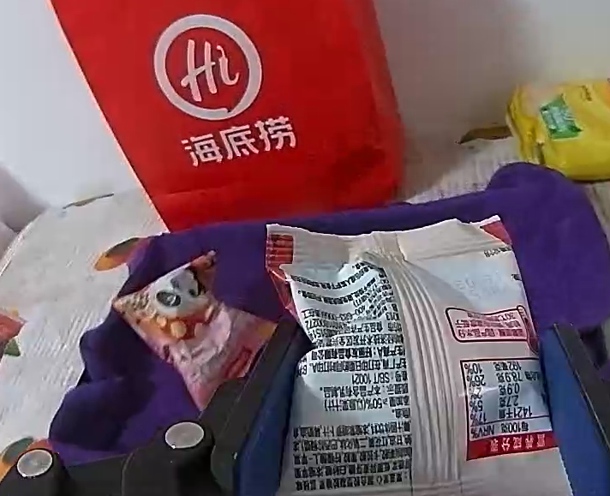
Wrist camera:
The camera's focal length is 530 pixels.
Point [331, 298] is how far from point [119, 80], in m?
0.337
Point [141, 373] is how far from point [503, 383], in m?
0.312
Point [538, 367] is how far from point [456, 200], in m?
0.262
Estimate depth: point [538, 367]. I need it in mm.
100
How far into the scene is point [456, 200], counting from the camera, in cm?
35.0
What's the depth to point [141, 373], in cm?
36.0
